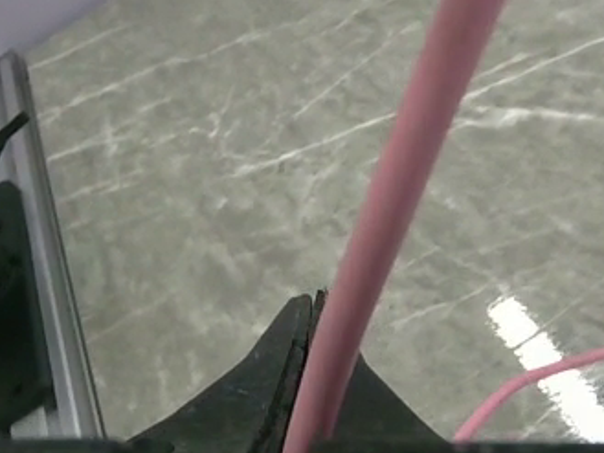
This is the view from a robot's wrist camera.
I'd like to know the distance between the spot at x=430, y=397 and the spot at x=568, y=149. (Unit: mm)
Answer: 141 mm
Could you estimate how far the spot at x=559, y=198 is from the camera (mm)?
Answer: 333 mm
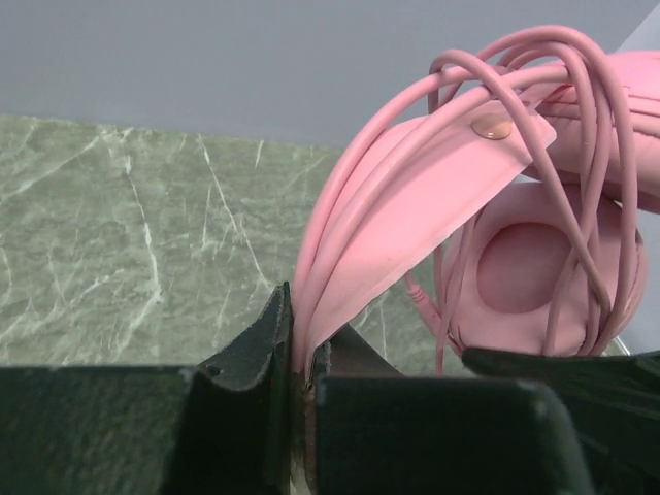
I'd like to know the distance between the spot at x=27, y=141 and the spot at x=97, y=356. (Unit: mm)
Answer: 285 mm
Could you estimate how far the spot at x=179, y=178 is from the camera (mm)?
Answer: 506 mm
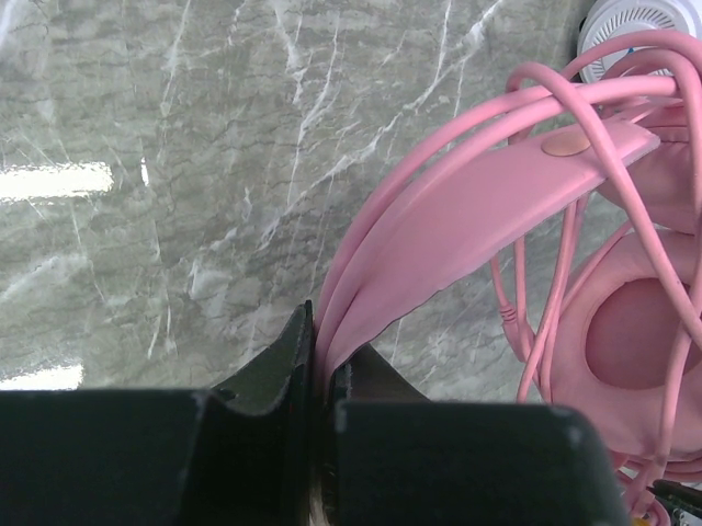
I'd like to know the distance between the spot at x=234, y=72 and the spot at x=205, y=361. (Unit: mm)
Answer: 167 mm
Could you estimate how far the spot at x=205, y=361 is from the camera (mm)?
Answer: 253 mm
